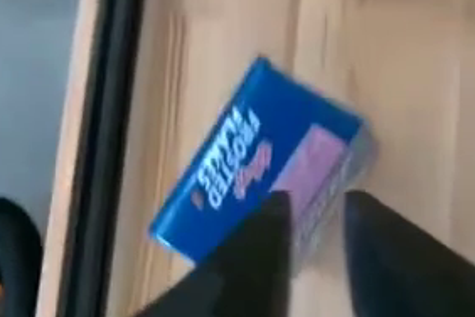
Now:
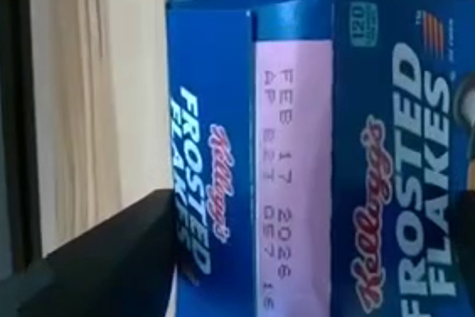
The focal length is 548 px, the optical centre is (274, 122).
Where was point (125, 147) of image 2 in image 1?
hidden
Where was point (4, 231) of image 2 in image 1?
[85, 262]
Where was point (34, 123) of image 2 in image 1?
[119, 187]
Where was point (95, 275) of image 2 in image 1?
on the gripper
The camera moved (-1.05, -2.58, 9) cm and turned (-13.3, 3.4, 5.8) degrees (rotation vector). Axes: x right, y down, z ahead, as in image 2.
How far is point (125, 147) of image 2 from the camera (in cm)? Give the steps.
Match in image 1: hidden, so can't triangulate
Depth by eye ≈ 21.1 cm
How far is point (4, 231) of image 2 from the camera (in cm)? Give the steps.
Match in image 1: (85, 262)
Lens distortion: small
Without the rotation = (85, 262) rotated by (13.3, -3.4, -5.8) degrees = (64, 153)
Disparity in y = 153 − 231 = -78 px
Pixels from centre = 153 − 122 = 31 px
Depth = (focal length × move down − pixels from centre × move ahead) / disparity = (548 × (-2.58) − 31 × 9) / (-78) = (-1413.84 − 279) / (-78) = -1692.84 / (-78) = 21.7 cm
